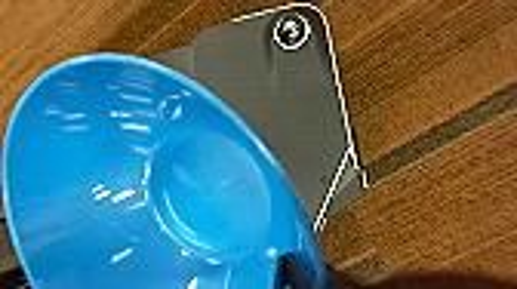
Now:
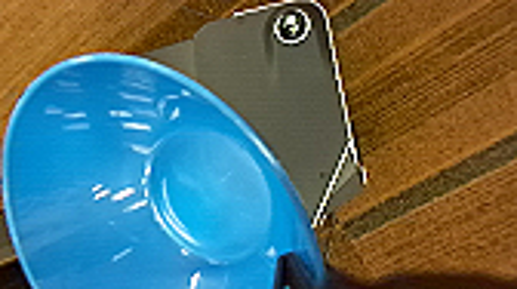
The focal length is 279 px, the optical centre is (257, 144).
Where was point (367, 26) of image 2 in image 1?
out of view
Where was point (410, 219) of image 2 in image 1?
[402, 176]
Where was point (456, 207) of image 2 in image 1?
[448, 162]
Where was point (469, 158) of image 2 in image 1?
[460, 113]
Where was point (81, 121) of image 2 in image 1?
moved
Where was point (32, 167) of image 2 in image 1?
moved
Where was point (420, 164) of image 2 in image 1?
[411, 121]
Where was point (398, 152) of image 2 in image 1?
[390, 110]
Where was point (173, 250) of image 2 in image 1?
moved
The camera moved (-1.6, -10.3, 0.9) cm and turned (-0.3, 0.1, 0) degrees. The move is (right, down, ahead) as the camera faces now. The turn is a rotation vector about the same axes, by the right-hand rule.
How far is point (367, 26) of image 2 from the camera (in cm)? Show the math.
Match in image 1: out of view, so can't triangulate
Depth by eye ≈ 66.5 cm
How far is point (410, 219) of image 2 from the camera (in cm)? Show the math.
Match in image 1: (402, 176)
Lens distortion: small
Corrected for the turn = (402, 176) rotated by (0.3, -0.1, 0) degrees = (401, 174)
Disparity in y = 174 - 219 = -45 px
Pixels from centre = 174 - 144 = 30 px
Depth = (focal length * move down - pixels from centre * move ahead) / disparity = (279 * (-10.3) - 30 * 0.9) / (-45) = (-2873.7 - 27) / (-45) = -2900.7 / (-45) = 64.5 cm
